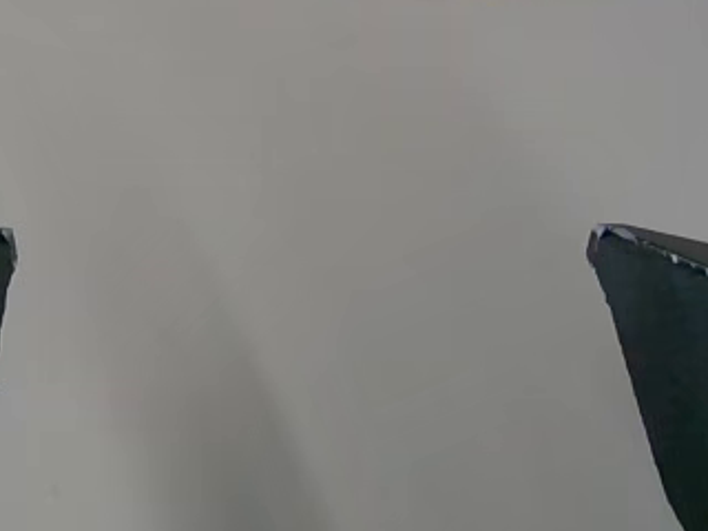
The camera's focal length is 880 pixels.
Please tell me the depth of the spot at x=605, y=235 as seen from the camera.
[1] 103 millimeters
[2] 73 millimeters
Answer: [1]
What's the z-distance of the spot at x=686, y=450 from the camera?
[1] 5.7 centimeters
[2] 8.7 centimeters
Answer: [2]
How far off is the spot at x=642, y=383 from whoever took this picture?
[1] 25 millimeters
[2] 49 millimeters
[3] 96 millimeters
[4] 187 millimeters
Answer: [3]
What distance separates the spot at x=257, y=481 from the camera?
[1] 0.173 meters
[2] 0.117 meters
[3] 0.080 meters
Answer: [1]
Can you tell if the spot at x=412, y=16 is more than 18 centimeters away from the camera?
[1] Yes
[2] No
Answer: [1]
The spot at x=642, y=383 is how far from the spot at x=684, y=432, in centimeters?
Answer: 0.9 centimeters.
